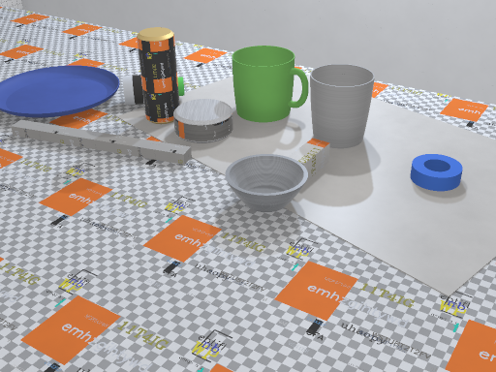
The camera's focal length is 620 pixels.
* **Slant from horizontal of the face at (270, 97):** 87°
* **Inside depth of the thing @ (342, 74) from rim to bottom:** 8.6 cm
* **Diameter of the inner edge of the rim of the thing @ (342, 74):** 8.3 cm
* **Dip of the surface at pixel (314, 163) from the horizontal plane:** 89°
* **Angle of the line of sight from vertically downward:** 59°
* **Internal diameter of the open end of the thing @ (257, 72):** 9.1 cm
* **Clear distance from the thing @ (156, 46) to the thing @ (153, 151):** 7.4 cm
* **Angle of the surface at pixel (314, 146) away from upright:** 89°
